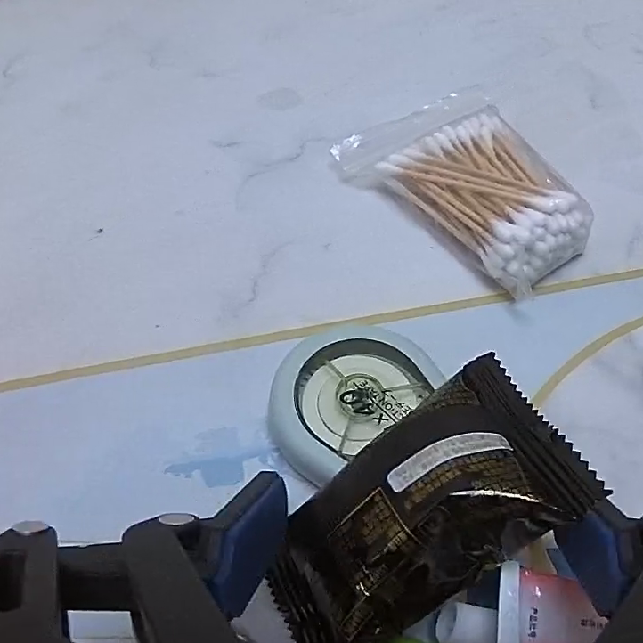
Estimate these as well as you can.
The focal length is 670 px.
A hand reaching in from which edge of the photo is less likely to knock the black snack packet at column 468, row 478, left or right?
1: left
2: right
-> 1
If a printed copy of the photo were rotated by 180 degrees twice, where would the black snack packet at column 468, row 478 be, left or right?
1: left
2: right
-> 2
